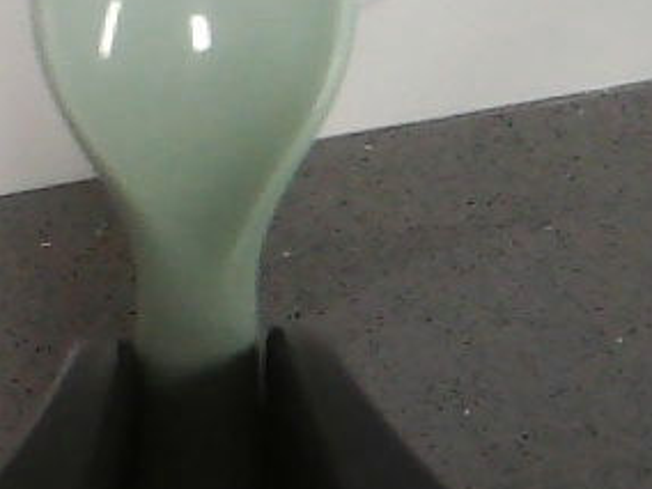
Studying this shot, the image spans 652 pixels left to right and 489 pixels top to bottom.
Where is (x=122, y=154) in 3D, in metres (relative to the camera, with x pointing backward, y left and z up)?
(-0.114, 0.021, 0.009)

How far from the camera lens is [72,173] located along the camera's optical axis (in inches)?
22.46

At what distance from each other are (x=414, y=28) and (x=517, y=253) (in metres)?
0.118

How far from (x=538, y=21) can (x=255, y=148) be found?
1.558ft

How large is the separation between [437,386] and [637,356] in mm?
90

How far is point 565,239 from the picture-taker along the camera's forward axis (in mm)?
562

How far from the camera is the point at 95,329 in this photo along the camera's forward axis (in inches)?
20.47

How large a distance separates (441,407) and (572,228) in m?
0.119

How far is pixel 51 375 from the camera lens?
19.87 inches

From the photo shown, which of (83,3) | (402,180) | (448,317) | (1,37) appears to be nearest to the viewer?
(83,3)

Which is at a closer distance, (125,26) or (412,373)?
(125,26)

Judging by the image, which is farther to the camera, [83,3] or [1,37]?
[1,37]

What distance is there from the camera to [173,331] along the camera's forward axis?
0.114 metres

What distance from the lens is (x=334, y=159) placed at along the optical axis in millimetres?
585

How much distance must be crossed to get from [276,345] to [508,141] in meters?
0.498

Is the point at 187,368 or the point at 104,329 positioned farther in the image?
the point at 104,329

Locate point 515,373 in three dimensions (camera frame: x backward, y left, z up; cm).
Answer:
(-52.0, -8.2, -5.5)

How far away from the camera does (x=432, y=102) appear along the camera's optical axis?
597mm

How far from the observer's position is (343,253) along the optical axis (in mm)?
551

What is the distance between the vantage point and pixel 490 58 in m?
0.578

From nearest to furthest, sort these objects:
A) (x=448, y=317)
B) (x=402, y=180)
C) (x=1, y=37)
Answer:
(x=1, y=37)
(x=448, y=317)
(x=402, y=180)

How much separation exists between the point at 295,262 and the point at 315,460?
455 millimetres

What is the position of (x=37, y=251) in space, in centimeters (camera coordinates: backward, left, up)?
(-54.3, 14.0, -0.4)
